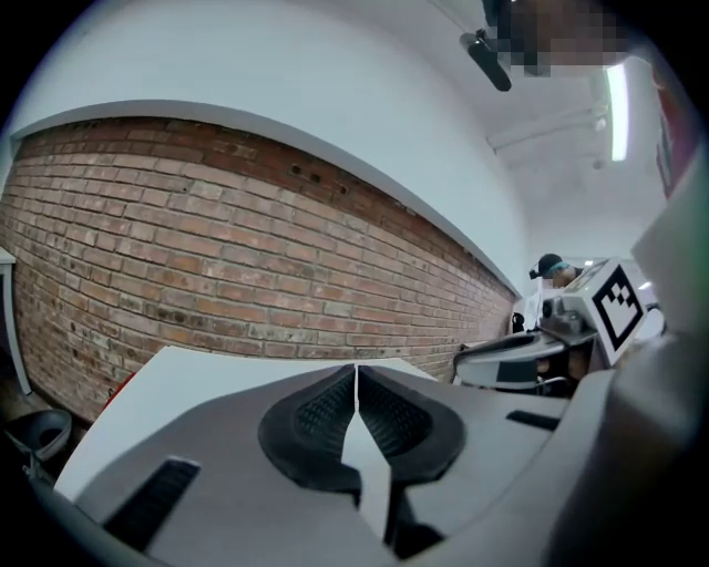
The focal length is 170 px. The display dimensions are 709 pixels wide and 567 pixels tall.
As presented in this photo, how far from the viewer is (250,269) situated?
0.490 m

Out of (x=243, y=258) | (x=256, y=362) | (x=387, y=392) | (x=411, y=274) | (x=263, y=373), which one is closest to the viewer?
(x=387, y=392)

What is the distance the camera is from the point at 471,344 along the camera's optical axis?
1225 millimetres

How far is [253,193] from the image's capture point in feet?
1.547

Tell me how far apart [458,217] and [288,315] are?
968 mm

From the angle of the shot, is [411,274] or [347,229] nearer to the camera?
[347,229]

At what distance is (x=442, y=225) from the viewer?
817mm

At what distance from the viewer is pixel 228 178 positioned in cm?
42.6

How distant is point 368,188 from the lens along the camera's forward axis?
2.227 ft

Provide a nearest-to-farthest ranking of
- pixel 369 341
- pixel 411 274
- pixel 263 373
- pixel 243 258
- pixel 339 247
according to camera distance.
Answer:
pixel 263 373 → pixel 243 258 → pixel 339 247 → pixel 369 341 → pixel 411 274

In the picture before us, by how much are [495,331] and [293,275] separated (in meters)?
2.395

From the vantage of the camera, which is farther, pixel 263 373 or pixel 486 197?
pixel 486 197

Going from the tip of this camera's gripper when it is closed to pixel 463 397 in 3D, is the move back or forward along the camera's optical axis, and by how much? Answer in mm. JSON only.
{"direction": "back", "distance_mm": 54}

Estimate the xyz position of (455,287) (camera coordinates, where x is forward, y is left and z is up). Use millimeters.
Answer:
(1067, -713, -27)

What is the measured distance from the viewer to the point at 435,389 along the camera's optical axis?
68mm

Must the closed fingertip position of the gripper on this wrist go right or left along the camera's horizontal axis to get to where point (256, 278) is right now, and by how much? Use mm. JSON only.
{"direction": "left", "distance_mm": 325}

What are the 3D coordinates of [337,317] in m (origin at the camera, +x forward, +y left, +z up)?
(0.649, 0.065, -0.133)

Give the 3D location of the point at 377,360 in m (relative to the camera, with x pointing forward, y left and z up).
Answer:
(0.627, -0.093, -0.306)

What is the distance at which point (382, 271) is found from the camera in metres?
0.741

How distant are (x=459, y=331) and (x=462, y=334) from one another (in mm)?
85

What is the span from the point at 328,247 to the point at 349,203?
209mm

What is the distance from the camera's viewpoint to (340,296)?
0.650 metres

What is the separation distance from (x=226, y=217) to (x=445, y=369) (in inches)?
62.16

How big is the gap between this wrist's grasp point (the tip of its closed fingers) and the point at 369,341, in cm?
66.2

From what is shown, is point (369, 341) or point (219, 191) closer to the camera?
point (219, 191)

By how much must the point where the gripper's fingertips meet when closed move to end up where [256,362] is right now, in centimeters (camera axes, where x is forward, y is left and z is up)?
(29.0, 27.7, -16.6)

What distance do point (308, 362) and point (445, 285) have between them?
92.6 cm
